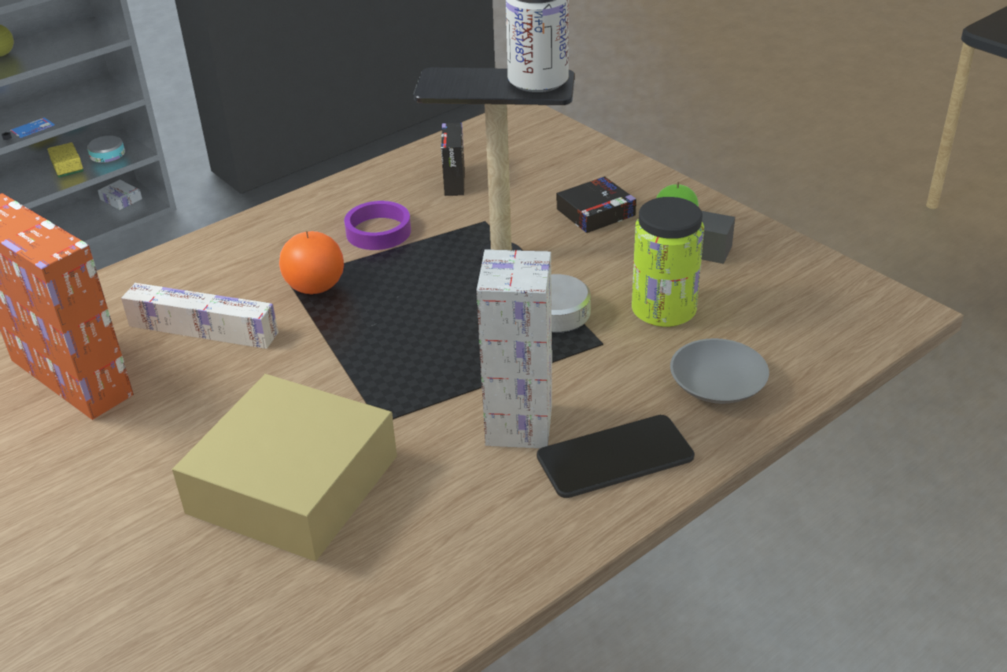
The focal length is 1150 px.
The camera sees the box at pixel <57, 312> at a depth of 1.23 meters.
From the viewpoint of this photo, point <312, 592> is 1.12 meters away.
The block at pixel <717, 236> is at a depth of 1.51 meters.
Relative to the camera, point <145, 549> sits at a depth of 1.17 meters.
The z-distance from the camera to point <508, 248> is 1.54 meters.
Seen from the camera, point <329, 253> lies at a depth of 1.47 meters.
